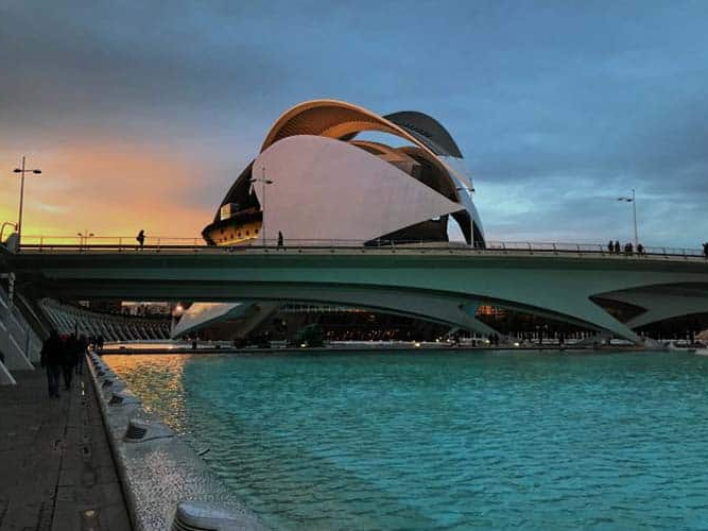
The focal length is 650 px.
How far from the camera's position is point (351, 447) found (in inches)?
333

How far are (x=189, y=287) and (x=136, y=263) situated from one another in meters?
3.98

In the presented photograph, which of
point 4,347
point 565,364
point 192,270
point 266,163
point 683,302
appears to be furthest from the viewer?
point 266,163

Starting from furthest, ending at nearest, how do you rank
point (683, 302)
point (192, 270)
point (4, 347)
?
1. point (683, 302)
2. point (192, 270)
3. point (4, 347)

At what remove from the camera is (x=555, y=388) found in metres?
16.7

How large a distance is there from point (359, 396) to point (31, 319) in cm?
2318

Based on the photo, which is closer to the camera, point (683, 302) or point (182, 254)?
point (182, 254)

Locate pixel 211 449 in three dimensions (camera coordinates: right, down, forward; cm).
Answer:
(-184, 238, 835)

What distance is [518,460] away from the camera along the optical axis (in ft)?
24.9

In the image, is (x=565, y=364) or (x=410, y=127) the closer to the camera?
(x=565, y=364)

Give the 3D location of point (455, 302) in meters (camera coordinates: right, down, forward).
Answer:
(7.46, 2.68, 47.31)

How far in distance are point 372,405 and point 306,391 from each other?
350cm

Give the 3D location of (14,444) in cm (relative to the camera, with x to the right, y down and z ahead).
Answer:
(-391, 206, 743)

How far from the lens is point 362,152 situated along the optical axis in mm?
50218

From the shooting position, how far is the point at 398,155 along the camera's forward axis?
56.8 meters

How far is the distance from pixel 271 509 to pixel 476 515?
177 centimetres

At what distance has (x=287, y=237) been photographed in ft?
166

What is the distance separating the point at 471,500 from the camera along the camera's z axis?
5933mm

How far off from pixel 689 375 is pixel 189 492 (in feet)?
65.7

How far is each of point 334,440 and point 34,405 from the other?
239 inches

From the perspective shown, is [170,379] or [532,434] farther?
[170,379]

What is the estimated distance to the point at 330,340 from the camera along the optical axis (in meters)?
67.7

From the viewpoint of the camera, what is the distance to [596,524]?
17.0 ft
